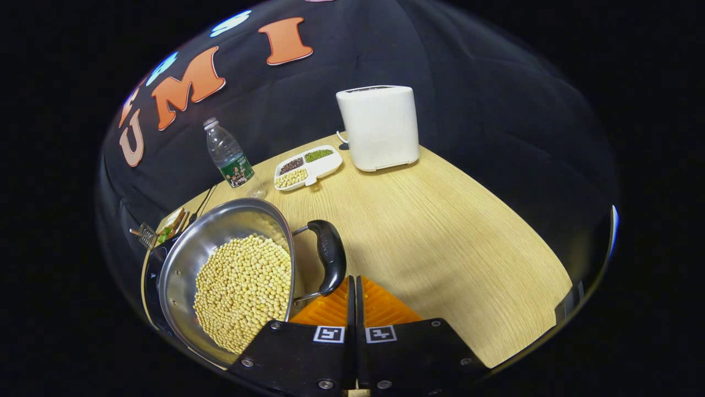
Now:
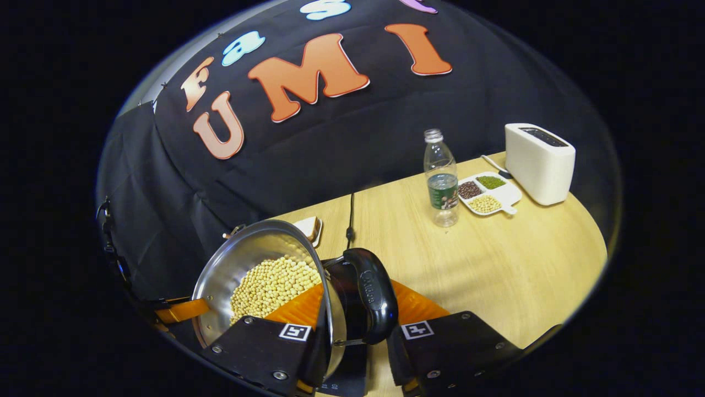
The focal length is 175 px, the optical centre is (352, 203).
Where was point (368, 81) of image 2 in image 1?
[223, 83]
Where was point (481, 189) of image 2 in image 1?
[301, 164]
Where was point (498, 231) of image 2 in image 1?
[294, 206]
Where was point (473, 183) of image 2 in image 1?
[300, 160]
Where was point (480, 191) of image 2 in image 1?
[300, 166]
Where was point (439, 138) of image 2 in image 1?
[213, 123]
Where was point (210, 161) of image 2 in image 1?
[127, 170]
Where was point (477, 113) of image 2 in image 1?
[337, 89]
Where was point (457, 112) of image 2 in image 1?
[311, 92]
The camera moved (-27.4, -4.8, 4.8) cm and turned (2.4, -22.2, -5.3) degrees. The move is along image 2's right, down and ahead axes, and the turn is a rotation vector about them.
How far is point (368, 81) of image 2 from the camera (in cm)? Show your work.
Match in image 1: (223, 83)
Lens distortion: too large to triangulate
Depth by eye ≈ 41.5 cm
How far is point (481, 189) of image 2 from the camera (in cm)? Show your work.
Match in image 1: (301, 164)
Lens distortion: too large to triangulate
Depth by eye ≈ 34.6 cm
